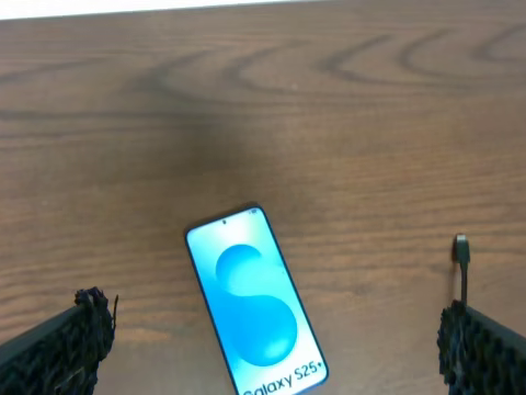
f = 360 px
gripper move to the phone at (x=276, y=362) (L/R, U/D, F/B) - right: 0.1 centimetres, down: 17.1 centimetres, forward: 12.6 centimetres
